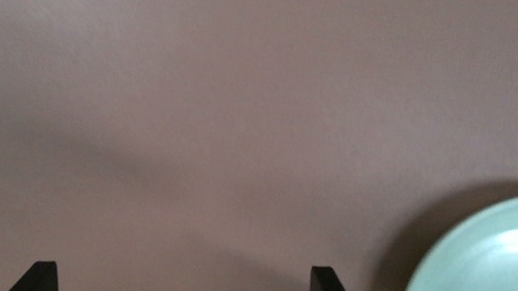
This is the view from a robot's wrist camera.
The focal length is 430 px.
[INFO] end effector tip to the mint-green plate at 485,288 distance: 23.9 cm
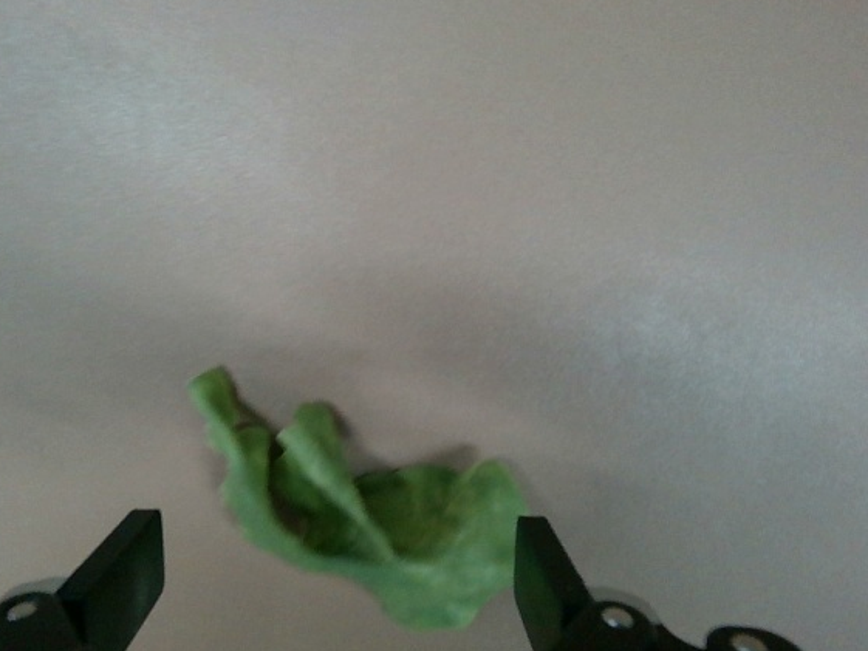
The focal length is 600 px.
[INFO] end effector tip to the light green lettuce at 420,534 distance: 4.0 cm
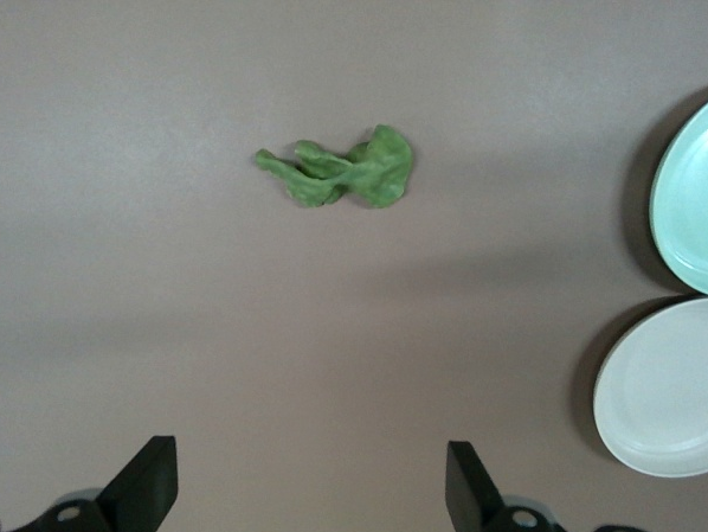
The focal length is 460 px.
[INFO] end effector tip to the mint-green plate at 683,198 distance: 43.8 cm
